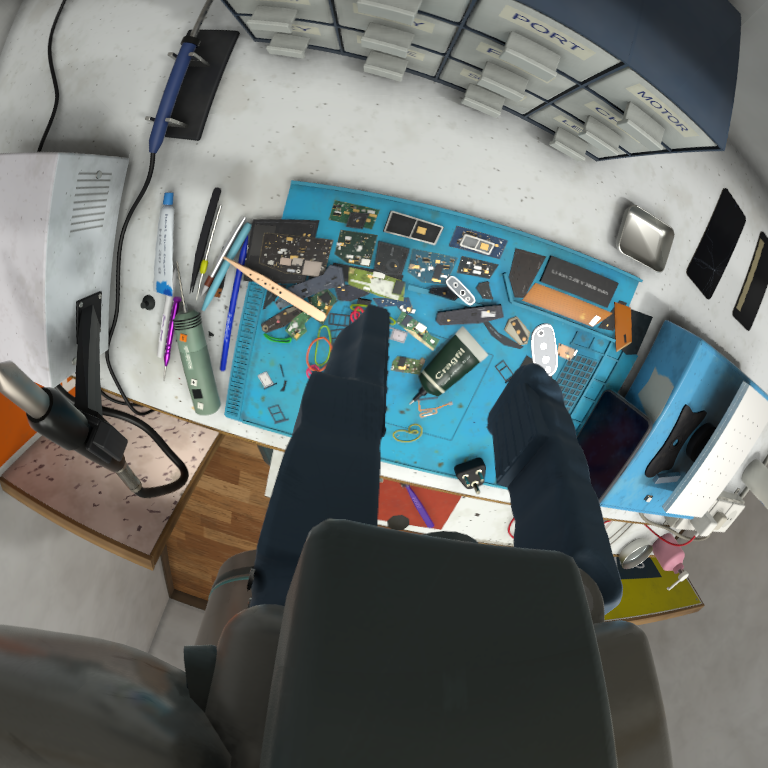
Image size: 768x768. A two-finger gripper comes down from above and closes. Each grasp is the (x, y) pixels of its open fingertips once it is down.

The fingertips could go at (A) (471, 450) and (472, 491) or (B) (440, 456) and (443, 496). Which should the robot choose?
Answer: A

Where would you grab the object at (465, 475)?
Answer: [[450, 479], [492, 465]]

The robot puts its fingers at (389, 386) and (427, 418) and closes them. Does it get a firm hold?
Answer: No

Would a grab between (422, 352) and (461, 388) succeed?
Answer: Yes

